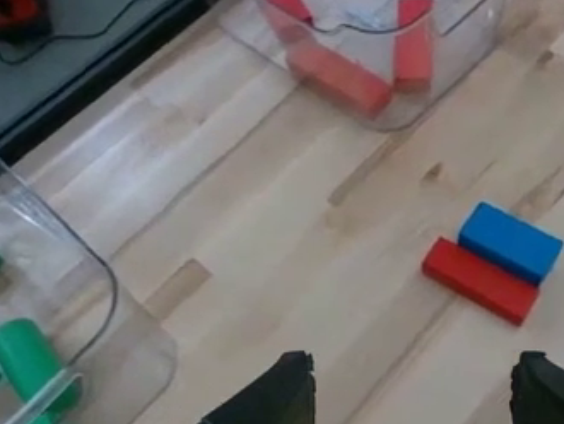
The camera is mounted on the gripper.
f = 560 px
Between the blue block at (505, 240) and the red bar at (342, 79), which would max() with key set to pixel x return, the red bar or the blue block at (505, 240)?
Options: the blue block | the red bar
the blue block

Counting sideways only, which of the blue block at (505, 240) or the red bar sits farther from the right side of the frame?
Options: the blue block | the red bar
the red bar

Ranked by vertical place in the image, with rank 1 nearest the top edge, which of the red bar or the blue block at (505, 240) has the higher-numbered rank?
Options: the red bar | the blue block
the blue block

